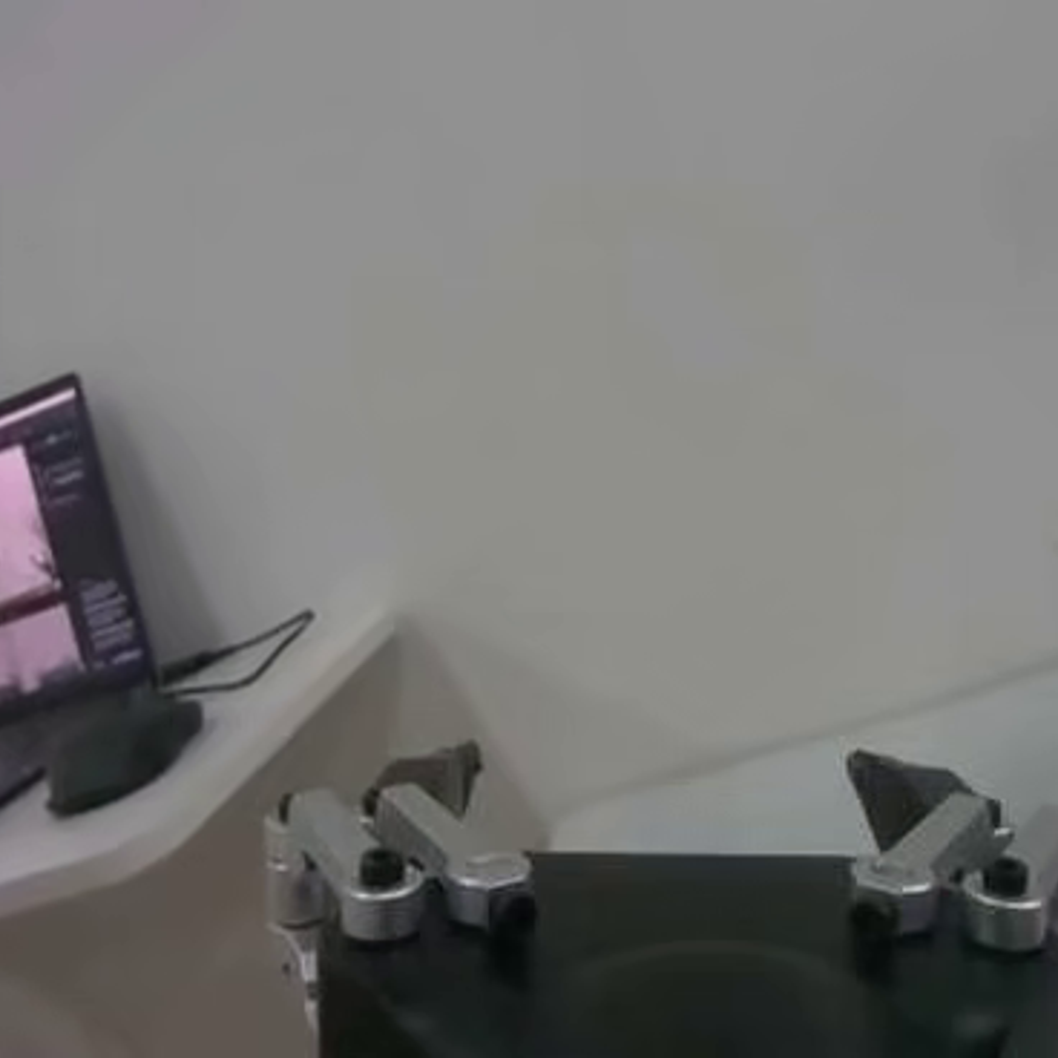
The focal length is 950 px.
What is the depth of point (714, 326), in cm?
67.8
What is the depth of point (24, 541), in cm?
74.2
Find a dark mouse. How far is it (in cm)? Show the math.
Position in the image: (113, 757)
Endpoints: (48, 796), (198, 704)
Size in the image = sqrt((198 - 48)^2 + (796 - 704)^2) = 176 px
Real size ≈ 9.3 cm
Depth = focal length * real size / size in the image = 950 * 9.3 / 176 = 50.2 cm
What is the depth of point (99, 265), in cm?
72.4
